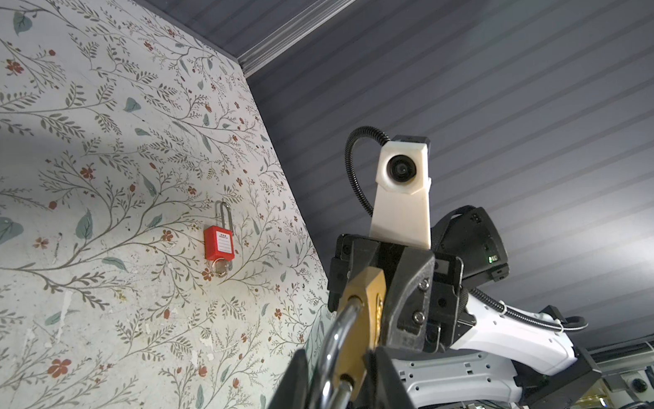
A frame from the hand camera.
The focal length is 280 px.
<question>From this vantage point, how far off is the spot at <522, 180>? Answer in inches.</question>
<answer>Roughly 25.5in.</answer>
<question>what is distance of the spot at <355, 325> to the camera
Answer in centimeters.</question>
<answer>Roughly 11.5cm.</answer>
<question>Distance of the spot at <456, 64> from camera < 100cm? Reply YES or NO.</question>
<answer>YES.</answer>
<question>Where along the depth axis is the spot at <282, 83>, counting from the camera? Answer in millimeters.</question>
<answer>Roughly 817mm.</answer>
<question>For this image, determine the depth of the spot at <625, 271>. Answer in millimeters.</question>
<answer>Roughly 598mm.</answer>
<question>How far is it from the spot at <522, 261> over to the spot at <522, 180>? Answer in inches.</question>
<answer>Roughly 7.3in.</answer>
